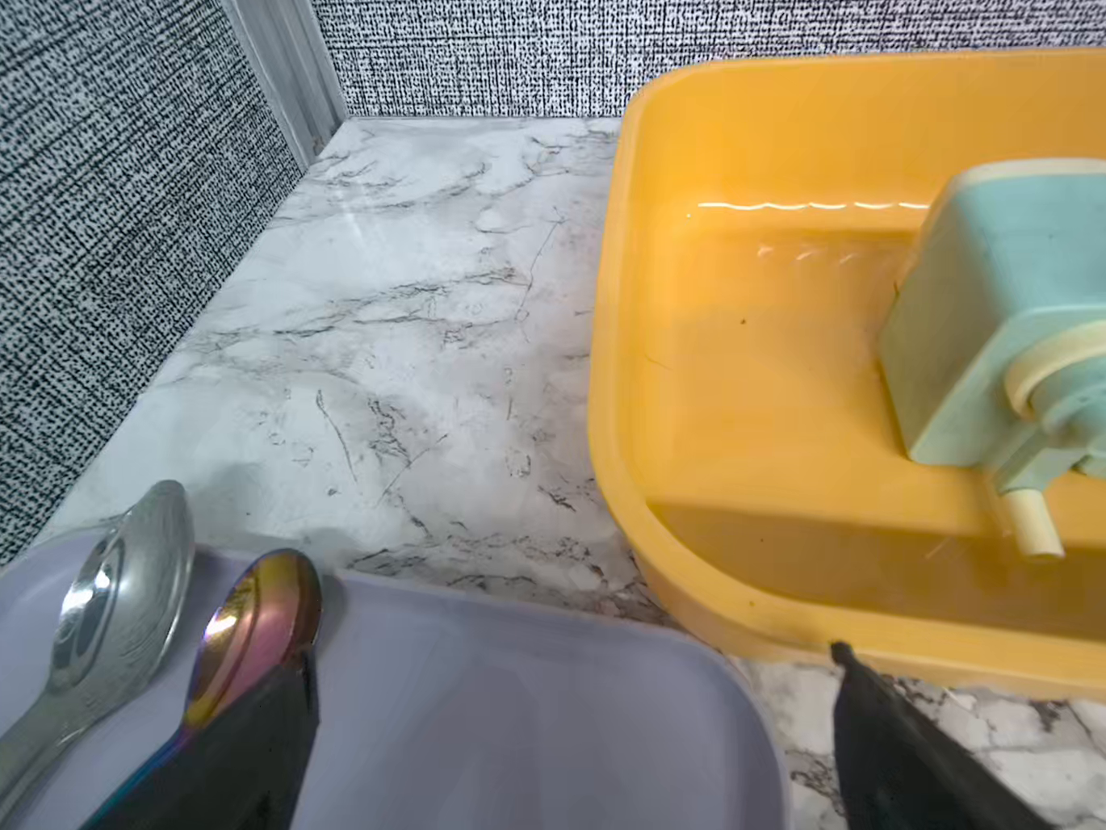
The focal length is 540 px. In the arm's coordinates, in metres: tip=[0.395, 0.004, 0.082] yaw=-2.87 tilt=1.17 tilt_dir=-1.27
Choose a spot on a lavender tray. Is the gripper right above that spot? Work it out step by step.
Lavender tray: pixel (521, 736)
Where the gripper would land: (575, 754)
Offset right in the picture: about -0.015 m
Offset up in the picture: about 0.004 m
Picture right, in the arm's axes = (cos(yaw), sin(yaw)) = (cos(-2.87), sin(-2.87)) = (-0.963, -0.268)
Picture up, in the arm's axes = (-sin(yaw), cos(yaw)) = (0.268, -0.963)
Move = offset right * picture right + offset up * picture up = -0.015 * (-0.963, -0.268) + 0.004 * (0.268, -0.963) = (0.016, 0.000) m
Target = tip + move = (0.395, 0.004) + (0.016, 0.000) = (0.411, 0.004) m
Length of the move = sqrt(0.016^2 + 0.000^2) = 0.016 m
Lined up (within 0.02 m)? 0.016 < 0.02, so yes
